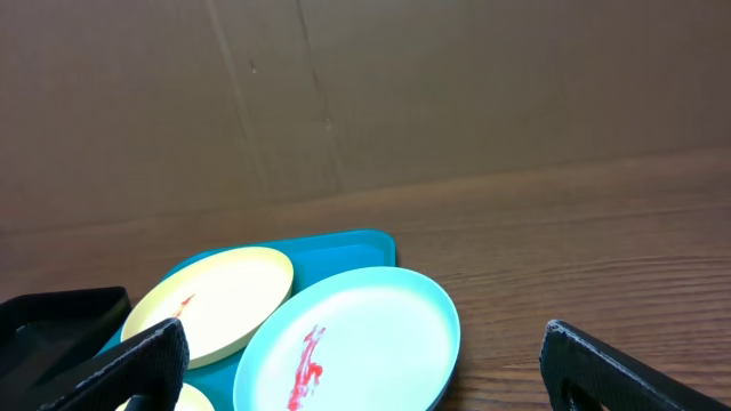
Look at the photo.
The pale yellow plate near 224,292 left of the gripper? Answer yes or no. Yes.
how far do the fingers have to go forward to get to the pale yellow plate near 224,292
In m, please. 0.285 m from the fingertips.
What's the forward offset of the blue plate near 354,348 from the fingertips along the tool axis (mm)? 166 mm or so.
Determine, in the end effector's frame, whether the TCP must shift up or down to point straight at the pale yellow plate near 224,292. Move down.
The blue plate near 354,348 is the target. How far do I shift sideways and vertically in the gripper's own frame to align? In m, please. You'd move 0.008 m left and 0.174 m down.
